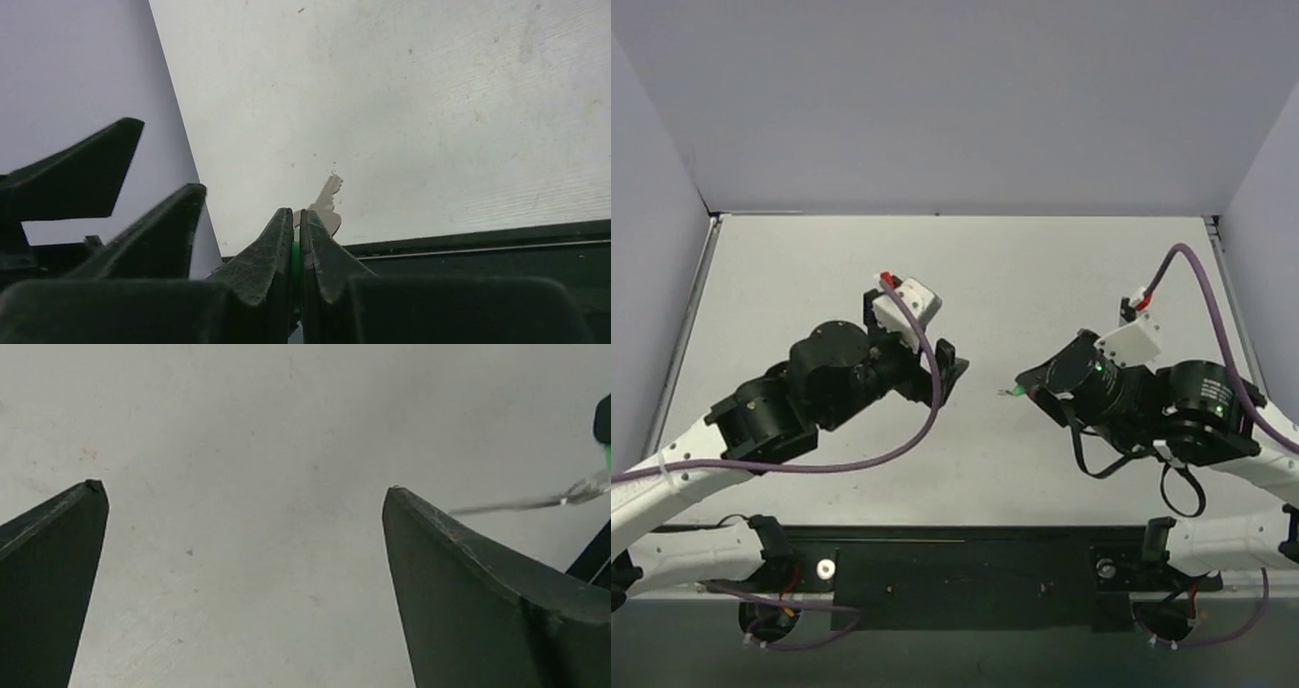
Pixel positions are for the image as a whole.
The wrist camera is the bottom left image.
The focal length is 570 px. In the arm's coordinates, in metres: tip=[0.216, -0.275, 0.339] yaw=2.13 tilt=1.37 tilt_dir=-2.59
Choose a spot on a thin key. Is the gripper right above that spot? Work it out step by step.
Thin key: pixel (524, 502)
Where the gripper would land: (227, 649)
Offset right in the picture: about 0.255 m
Offset up in the picture: about 0.127 m
Picture right, in the arm's axes = (cos(yaw), sin(yaw)) = (cos(2.13), sin(2.13)) = (-0.531, 0.848)
Picture up, in the arm's axes = (-sin(yaw), cos(yaw)) = (-0.848, -0.531)
Move = offset right * picture right + offset up * picture up = 0.255 * (-0.531, 0.848) + 0.127 * (-0.848, -0.531) = (-0.243, 0.149) m
Target = tip + move = (0.216, -0.275) + (-0.243, 0.149) = (-0.027, -0.126) m
Distance to move = sqrt((-0.243)^2 + 0.149^2) = 0.285 m
Lined up (within 0.02 m)? 0.285 >= 0.02, so no
